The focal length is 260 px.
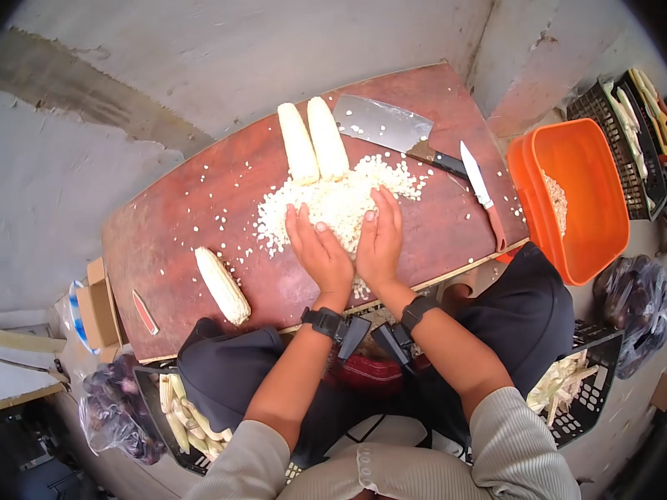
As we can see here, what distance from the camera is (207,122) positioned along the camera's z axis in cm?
41.6

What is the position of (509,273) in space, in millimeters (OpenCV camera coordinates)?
(297, 38, 355)

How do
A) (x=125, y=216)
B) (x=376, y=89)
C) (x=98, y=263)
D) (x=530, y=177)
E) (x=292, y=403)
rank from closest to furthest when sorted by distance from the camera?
(x=292, y=403) < (x=530, y=177) < (x=376, y=89) < (x=125, y=216) < (x=98, y=263)

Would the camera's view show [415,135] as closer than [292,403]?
No

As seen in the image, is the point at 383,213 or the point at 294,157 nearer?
the point at 383,213

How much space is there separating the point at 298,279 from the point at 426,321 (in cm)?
22.9

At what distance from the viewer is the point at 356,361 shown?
53.0 cm

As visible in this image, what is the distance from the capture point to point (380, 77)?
419 millimetres

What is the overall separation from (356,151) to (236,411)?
1.472 feet

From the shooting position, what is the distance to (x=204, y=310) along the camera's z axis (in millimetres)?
463

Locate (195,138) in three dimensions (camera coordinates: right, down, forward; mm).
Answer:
(-286, -236, 440)

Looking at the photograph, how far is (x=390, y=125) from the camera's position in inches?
16.20

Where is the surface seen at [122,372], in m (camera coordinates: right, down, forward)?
(-0.858, 0.505, 0.682)

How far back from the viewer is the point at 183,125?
1.273ft

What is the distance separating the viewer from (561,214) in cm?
51.9

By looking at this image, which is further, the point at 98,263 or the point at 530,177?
the point at 98,263

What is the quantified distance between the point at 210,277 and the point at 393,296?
0.308 metres

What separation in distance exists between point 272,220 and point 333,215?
11.5 cm

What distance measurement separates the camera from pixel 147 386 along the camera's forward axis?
1.860ft

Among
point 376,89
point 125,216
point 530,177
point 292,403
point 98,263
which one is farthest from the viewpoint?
point 98,263

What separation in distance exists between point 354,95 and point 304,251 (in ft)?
1.022

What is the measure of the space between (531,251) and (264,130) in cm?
51.9

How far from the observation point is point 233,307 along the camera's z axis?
0.402 m
